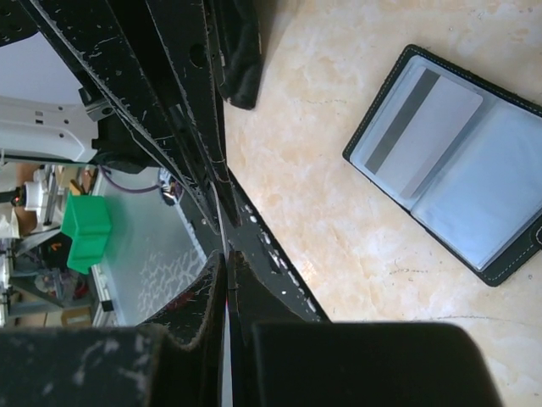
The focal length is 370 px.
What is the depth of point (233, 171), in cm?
48.0
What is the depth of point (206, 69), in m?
0.144
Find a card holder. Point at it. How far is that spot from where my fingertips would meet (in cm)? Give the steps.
Where the fingertips would meet: at (230, 256), depth ≈ 14.9 cm
Card holder: at (483, 163), depth ≈ 23.8 cm
Forward = object depth − fingertip depth = 23.8 − 14.9 = 8.9 cm
Right of the fingertips ≈ 16.3 cm
Down from the fingertips ≈ -4.8 cm
Total distance = √(forward² + right² + down²) = √(8.9² + 16.3² + (-4.8)²) = 19.2 cm
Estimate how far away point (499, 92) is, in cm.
23.4
